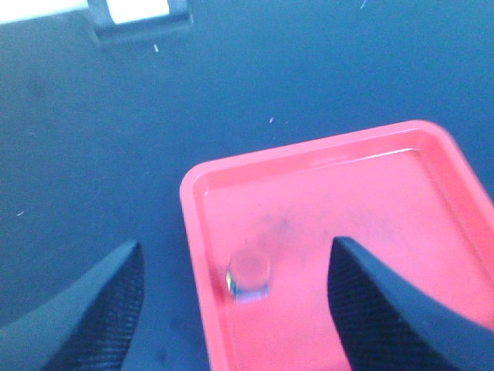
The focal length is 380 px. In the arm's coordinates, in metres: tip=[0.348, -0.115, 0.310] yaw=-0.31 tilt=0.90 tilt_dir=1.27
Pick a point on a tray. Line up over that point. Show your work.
Tray: pixel (395, 187)
Going straight down, the gripper lands at: (235, 350)
Gap right in the picture: about 0.197 m
Gap up in the picture: about 0.184 m
Picture right, in the arm's axes = (cos(yaw), sin(yaw)) = (cos(-0.31), sin(-0.31)) = (0.952, -0.305)
Picture up, in the arm's axes = (-sin(yaw), cos(yaw)) = (0.305, 0.952)
Move = gap right * picture right + gap up * picture up = 0.197 * (0.952, -0.305) + 0.184 * (0.305, 0.952) = (0.244, 0.115) m
New position = tip + move = (0.348, -0.115) + (0.244, 0.115) = (0.592, 0.000) m
Distance to move = sqrt(0.244^2 + 0.115^2) = 0.270 m
Lined up before the move (within 0.02 m)? 0.270 >= 0.02, so no
